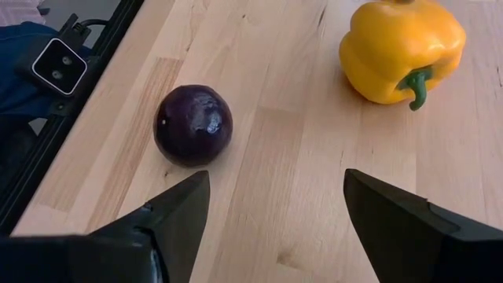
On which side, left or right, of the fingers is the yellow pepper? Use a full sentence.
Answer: For alignment with the yellow pepper, the direction of travel is right.
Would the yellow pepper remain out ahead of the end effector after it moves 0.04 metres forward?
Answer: yep
